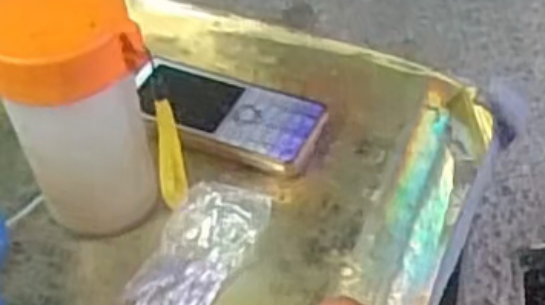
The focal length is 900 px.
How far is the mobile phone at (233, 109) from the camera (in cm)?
54.5
